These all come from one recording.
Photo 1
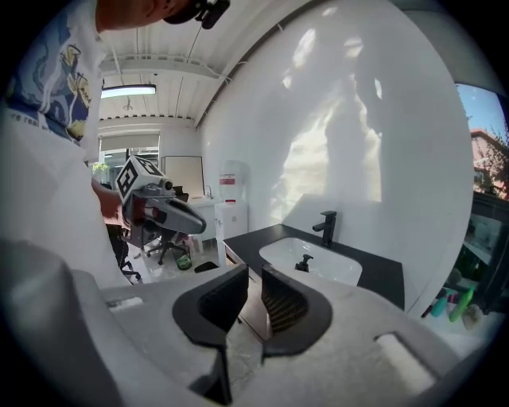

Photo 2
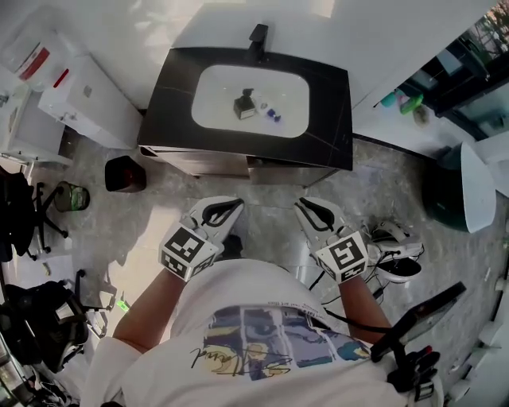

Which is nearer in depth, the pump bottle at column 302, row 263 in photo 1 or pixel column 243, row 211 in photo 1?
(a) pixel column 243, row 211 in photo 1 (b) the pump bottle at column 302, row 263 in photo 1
(b)
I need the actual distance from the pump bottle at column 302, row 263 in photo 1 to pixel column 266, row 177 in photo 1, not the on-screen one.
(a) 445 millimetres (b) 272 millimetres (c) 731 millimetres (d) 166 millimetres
(c)
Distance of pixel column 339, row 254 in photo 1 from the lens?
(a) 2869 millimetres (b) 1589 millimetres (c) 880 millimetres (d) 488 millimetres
(d)
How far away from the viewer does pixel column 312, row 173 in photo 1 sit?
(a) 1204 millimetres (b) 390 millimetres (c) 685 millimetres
(c)
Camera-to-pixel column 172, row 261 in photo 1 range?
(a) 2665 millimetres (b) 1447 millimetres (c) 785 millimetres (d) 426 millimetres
(b)
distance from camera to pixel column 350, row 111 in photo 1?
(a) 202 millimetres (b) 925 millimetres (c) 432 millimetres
(c)
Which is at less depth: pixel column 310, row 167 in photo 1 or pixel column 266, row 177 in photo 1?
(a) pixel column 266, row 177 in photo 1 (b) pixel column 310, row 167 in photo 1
(b)
